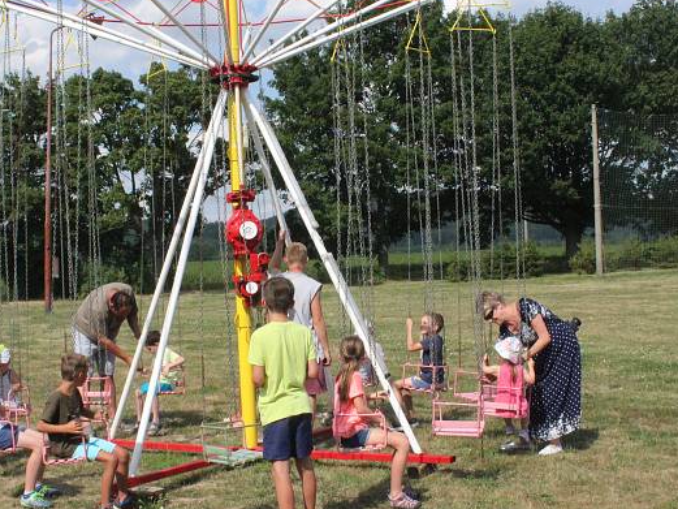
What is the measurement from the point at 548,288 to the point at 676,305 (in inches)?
355

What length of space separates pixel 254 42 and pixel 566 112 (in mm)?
38313

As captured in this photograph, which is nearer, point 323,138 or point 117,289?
point 117,289

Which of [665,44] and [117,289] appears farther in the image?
[665,44]

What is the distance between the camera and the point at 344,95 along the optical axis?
39.9 m

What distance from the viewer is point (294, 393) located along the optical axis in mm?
5889

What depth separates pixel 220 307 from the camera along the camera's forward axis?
28.8 meters

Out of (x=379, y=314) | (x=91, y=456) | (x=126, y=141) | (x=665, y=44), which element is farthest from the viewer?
(x=665, y=44)

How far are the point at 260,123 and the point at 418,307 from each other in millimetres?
17745

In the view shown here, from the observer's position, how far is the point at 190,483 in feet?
24.5

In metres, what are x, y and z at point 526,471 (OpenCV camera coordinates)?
(1.37, 1.60, 7.55)

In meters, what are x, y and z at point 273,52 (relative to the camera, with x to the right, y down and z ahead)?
(-0.52, -1.60, 8.12)

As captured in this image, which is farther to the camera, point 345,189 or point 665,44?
point 665,44

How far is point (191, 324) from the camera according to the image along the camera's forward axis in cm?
2271

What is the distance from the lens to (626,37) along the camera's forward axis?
2045 inches

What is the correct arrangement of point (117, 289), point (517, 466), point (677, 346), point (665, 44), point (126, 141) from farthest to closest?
point (665, 44) > point (126, 141) > point (677, 346) > point (117, 289) > point (517, 466)

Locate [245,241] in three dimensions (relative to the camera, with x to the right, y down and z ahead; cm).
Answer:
(-71, -10, 773)

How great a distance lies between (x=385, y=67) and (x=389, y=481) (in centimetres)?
3266

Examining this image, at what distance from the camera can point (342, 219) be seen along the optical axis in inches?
1451

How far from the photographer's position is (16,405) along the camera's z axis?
27.0 feet

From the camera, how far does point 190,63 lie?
7.97m

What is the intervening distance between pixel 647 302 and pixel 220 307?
38.3 feet

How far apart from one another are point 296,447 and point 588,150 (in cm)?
4049
